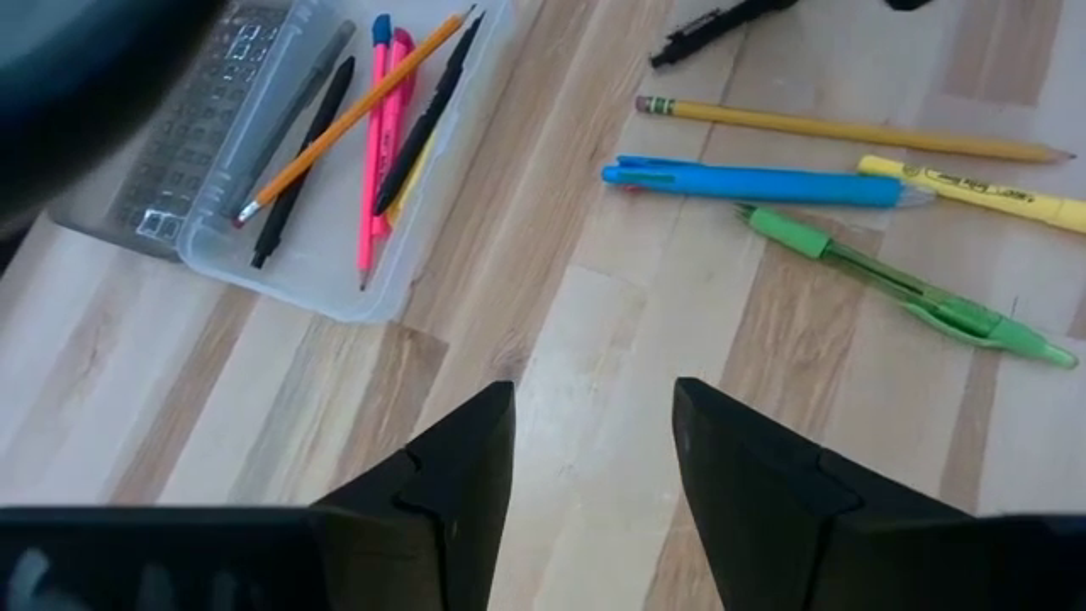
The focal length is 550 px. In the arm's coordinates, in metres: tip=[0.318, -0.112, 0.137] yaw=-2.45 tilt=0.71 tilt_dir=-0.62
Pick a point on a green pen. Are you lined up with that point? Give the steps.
Green pen: at (956, 314)
Going straight down, the gripper lands at: (642, 457)
Error right in the image ≈ 0.131 m
Error up in the image ≈ 0.053 m
Image right, in the arm's axes = (cos(yaw), sin(yaw)) = (cos(-2.45), sin(-2.45)) = (-0.770, -0.638)
Image up, in the arm's axes = (-sin(yaw), cos(yaw)) = (0.638, -0.770)
Move = error right × image right + error up × image up = 0.131 × (-0.770, -0.638) + 0.053 × (0.638, -0.770) = (-0.067, -0.124) m
Target = tip + move = (0.318, -0.112) + (-0.067, -0.124) = (0.251, -0.236) m
Distance to move = √((-0.067)² + (-0.124)²) = 0.141 m
Lined up (within 0.02 m)? 0.141 ≥ 0.02, so no
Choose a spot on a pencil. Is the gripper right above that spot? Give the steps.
Pencil: at (876, 134)
Going straight down, the gripper lands at: (642, 457)
Error right in the image ≈ 0.117 m
Error up in the image ≈ 0.142 m
Image right, in the arm's axes = (cos(yaw), sin(yaw)) = (cos(-2.45), sin(-2.45)) = (-0.770, -0.638)
Image up, in the arm's axes = (-sin(yaw), cos(yaw)) = (0.638, -0.770)
Move = error right × image right + error up × image up = 0.117 × (-0.770, -0.638) + 0.142 × (0.638, -0.770) = (0.001, -0.184) m
Target = tip + move = (0.318, -0.112) + (0.001, -0.184) = (0.319, -0.296) m
Distance to move = √(0.001² + (-0.184)²) = 0.184 m
Lined up (within 0.02 m)? 0.184 ≥ 0.02, so no
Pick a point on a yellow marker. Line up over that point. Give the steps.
Yellow marker: at (1058, 211)
Going straight down, the gripper lands at: (642, 457)
Error right in the image ≈ 0.174 m
Error up in the image ≈ 0.092 m
Image right, in the arm's axes = (cos(yaw), sin(yaw)) = (cos(-2.45), sin(-2.45)) = (-0.770, -0.638)
Image up, in the arm's axes = (-sin(yaw), cos(yaw)) = (0.638, -0.770)
Move = error right × image right + error up × image up = 0.174 × (-0.770, -0.638) + 0.092 × (0.638, -0.770) = (-0.075, -0.182) m
Target = tip + move = (0.318, -0.112) + (-0.075, -0.182) = (0.243, -0.294) m
Distance to move = √((-0.075)² + (-0.182)²) = 0.197 m
Lined up to begin with (within 0.02 m)? 0.197 ≥ 0.02, so no
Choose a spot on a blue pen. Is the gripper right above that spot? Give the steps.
Blue pen: at (642, 172)
Going straight down, the gripper lands at: (642, 457)
Error right in the image ≈ 0.009 m
Error up in the image ≈ 0.136 m
Image right, in the arm's axes = (cos(yaw), sin(yaw)) = (cos(-2.45), sin(-2.45)) = (-0.770, -0.638)
Image up, in the arm's axes = (-sin(yaw), cos(yaw)) = (0.638, -0.770)
Move = error right × image right + error up × image up = 0.009 × (-0.770, -0.638) + 0.136 × (0.638, -0.770) = (0.080, -0.110) m
Target = tip + move = (0.318, -0.112) + (0.080, -0.110) = (0.398, -0.222) m
Distance to move = √(0.080² + (-0.110)²) = 0.136 m
Lined up (within 0.02 m)? 0.136 ≥ 0.02, so no
